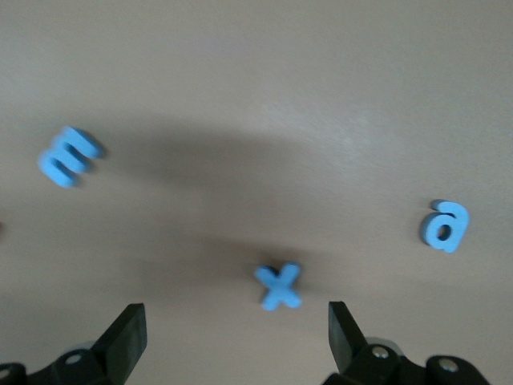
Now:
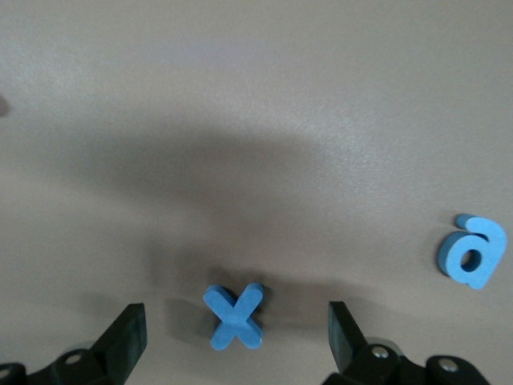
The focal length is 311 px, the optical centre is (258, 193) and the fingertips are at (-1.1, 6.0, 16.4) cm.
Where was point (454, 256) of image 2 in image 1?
[432, 230]
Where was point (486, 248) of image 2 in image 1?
[454, 223]
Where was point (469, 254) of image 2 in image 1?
[443, 228]
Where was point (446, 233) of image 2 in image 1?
[425, 214]
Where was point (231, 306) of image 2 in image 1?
[274, 279]
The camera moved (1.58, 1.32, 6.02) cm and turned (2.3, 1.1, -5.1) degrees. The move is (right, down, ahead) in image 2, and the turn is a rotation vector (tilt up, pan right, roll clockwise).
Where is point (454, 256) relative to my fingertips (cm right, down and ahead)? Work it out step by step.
Same point in image 1: (432, 230)
Lens distortion: small
With the camera's turn undone = (432, 230) rotated by (-2.3, -1.1, 5.1) degrees = (421, 257)
Shift in x = 421 - 454 = -33 px
Pixels from centre = 421 - 258 = 163 px
Depth = (focal length · move right - pixels from centre · move ahead) / shift = (311 · 1.58 - 163 · 6.02) / (-33) = (491.38 - 981.26) / (-33) = -489.88 / (-33) = 14.8 cm
Right of the camera ≈ 9.5 cm
Down from the camera ≈ 3.0 cm
Offset = (right, down, depth) - fingertips = (9.5, 3.0, 14.8) - (-1.1, 6.0, 16.4) = (10.6, -3.0, -1.6) cm
If I closed now, would that point be between the fingertips? no
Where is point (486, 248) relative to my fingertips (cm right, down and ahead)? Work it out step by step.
Same point in image 1: (454, 223)
Lens distortion: small
With the camera's turn undone = (454, 223) rotated by (-2.3, -1.1, 5.1) degrees = (443, 252)
Shift in x = 443 - 486 = -43 px
Pixels from centre = 443 - 258 = 185 px
Depth = (focal length · move right - pixels from centre · move ahead) / shift = (311 · 1.58 - 185 · 6.02) / (-43) = (491.38 - 1113.7) / (-43) = -622.32 / (-43) = 14.5 cm
Right of the camera ≈ 10.8 cm
Down from the camera ≈ 2.6 cm
Offset = (right, down, depth) - fingertips = (10.8, 2.6, 14.5) - (-1.1, 6.0, 16.4) = (11.9, -3.4, -1.9) cm
If I closed now, would that point be between the fingertips? no
